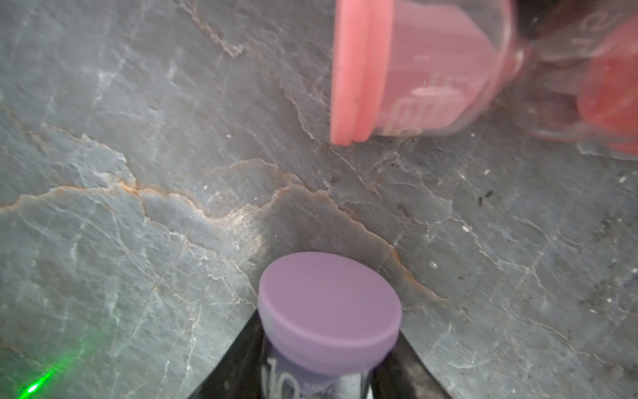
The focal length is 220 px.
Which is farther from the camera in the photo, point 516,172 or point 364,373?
point 516,172

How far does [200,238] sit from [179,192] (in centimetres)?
1.9

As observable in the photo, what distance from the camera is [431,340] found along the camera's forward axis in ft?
0.319

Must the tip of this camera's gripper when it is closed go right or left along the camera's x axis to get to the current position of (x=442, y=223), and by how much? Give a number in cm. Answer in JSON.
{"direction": "right", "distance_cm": 5.0}

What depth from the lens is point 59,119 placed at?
89mm

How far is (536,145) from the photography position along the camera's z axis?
0.277 feet

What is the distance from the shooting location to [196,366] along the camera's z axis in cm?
10.2

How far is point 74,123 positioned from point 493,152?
0.165 meters

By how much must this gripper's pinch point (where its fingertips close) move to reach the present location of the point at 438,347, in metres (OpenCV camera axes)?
(0.052, 0.013, 0.002)

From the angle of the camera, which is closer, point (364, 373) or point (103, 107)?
point (364, 373)

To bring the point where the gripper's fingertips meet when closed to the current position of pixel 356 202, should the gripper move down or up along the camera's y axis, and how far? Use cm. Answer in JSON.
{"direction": "up", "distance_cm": 4.6}

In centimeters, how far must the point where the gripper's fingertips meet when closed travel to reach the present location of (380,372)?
3.4

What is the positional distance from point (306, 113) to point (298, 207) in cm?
3.4

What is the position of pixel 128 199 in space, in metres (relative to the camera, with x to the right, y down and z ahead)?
(-0.079, 0.003, 0.092)

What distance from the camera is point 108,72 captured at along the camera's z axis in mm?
86

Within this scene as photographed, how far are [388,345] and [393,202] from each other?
0.046m

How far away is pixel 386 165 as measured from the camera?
8.7 cm

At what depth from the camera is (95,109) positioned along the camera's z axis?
88 mm

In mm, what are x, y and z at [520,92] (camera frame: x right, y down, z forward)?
(74, -34, 82)

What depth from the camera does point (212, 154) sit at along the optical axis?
0.089m

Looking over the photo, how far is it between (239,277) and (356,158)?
0.222 feet

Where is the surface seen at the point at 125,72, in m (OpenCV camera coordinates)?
(-0.074, -0.043, 0.085)

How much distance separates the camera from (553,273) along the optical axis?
92mm
